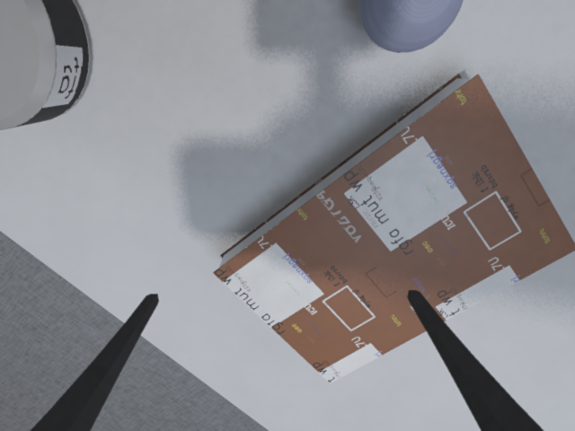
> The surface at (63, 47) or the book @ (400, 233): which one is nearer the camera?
The surface at (63, 47)
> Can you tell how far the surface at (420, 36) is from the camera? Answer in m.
Approximately 0.137 m
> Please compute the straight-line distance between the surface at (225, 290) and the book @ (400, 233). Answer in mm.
Approximately 123 mm
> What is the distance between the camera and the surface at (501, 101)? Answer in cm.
Approximately 17.9 cm
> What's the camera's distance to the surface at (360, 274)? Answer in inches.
Approximately 7.9 in
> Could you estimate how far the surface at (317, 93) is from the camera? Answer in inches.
Approximately 7.1 in
